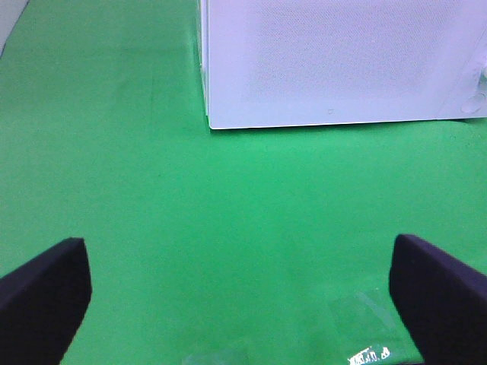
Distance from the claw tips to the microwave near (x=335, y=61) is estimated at 16 inches.
